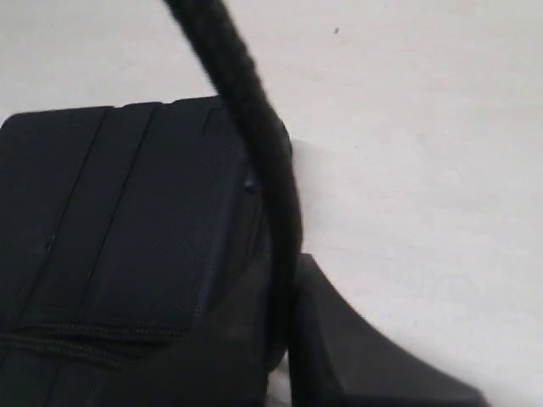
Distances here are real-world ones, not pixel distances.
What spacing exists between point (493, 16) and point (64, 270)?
0.978 ft

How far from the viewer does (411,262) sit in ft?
0.718

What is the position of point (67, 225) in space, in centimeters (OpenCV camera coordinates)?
(-11.7, 2.2, 24.3)

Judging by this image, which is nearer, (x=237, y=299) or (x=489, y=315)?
(x=237, y=299)

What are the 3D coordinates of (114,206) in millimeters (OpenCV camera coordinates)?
(-88, 11, 237)

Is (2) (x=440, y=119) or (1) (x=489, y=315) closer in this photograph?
(1) (x=489, y=315)

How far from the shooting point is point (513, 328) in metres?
0.190

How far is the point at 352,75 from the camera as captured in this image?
28.8 cm

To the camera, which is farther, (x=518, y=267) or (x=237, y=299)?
(x=518, y=267)

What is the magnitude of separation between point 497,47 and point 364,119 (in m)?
0.089

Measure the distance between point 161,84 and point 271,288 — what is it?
30.1cm

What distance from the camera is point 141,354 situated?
0.186 metres

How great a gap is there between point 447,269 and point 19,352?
21.9 cm

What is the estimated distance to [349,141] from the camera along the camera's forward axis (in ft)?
0.871

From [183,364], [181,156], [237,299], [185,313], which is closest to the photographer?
[183,364]

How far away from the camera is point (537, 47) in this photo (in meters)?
0.247

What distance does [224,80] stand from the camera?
0.196 feet

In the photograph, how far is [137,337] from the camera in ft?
0.623

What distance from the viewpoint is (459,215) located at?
22.1cm

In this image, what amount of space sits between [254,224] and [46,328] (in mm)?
117

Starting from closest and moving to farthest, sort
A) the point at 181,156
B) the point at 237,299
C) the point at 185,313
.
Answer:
the point at 237,299 < the point at 185,313 < the point at 181,156

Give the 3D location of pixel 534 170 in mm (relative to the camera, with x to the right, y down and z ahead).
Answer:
(136, -8, 217)

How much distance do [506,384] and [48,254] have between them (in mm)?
239
